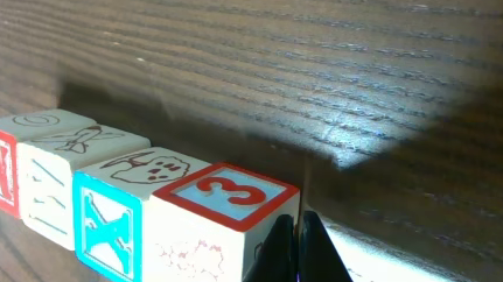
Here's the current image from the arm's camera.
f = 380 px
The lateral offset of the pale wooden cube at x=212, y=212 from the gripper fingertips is 2 centimeters left.
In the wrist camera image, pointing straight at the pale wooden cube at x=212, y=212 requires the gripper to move up.
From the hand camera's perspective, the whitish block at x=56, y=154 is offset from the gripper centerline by 1 centimeter up.
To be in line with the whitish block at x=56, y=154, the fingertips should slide 7 centimeters left.
